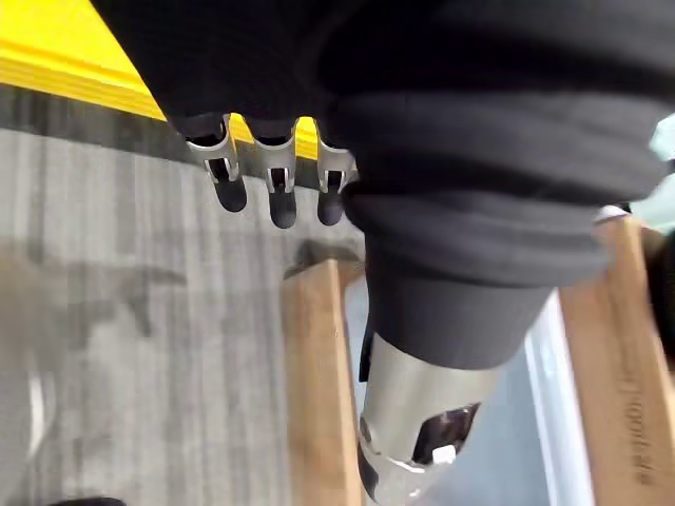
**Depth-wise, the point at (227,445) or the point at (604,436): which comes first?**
point at (604,436)

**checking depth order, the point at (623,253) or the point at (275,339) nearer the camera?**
point at (623,253)

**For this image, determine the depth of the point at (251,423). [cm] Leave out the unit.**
57.2

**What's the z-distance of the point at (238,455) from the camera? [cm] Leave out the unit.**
55.0

